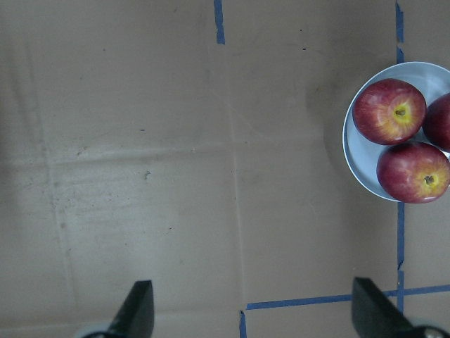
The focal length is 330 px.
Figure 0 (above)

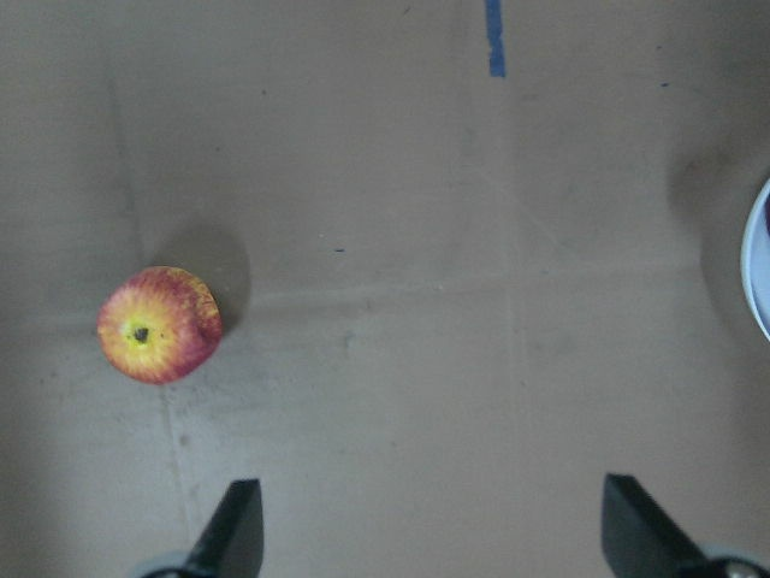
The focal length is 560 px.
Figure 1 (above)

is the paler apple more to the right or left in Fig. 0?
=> right
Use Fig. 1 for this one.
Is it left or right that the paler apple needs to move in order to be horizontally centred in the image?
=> right
